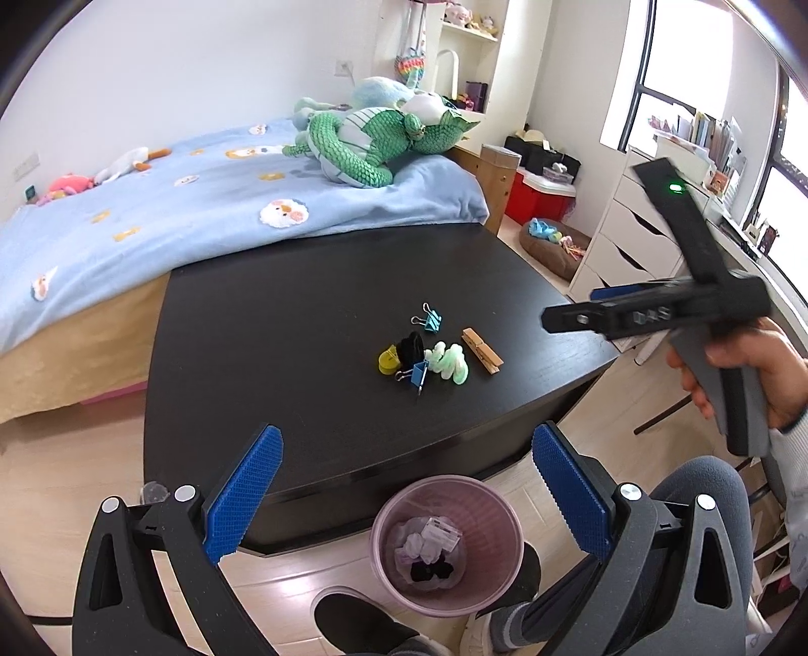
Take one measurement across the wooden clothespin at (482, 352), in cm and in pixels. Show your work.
True size ~ 6.0 cm
Edge pixels: (462, 331), (499, 370)
Size in the image = sqrt((499 - 462)**2 + (370 - 331)**2) = 54 px
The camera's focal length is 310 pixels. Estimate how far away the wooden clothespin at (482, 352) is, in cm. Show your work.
Depth = focal length * true size / size in the image = 310 * 6.0 / 54 = 34.4 cm
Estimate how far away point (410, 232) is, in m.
0.53
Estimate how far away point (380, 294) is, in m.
0.39
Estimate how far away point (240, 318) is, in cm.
33.3
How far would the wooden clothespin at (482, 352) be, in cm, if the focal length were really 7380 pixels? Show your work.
Depth = focal length * true size / size in the image = 7380 * 6.0 / 54 = 820.0 cm
